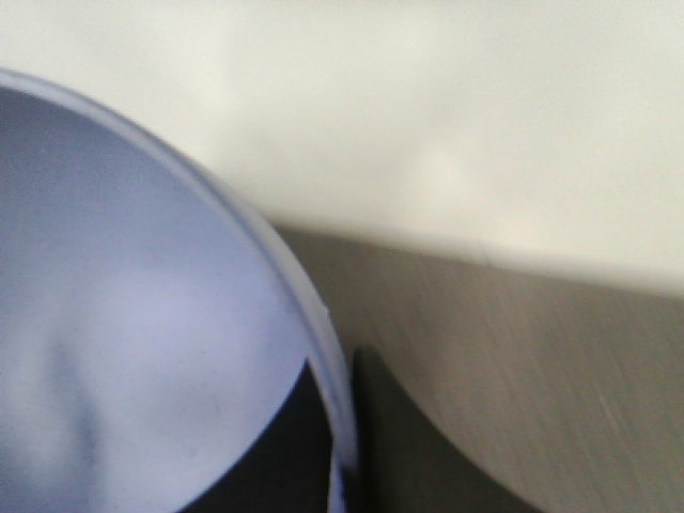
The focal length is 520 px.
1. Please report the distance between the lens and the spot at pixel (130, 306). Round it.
15 cm, roughly.
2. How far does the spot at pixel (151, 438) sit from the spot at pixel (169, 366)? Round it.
Approximately 2 cm.
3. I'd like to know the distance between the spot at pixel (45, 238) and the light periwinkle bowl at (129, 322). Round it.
That's roughly 3 cm.
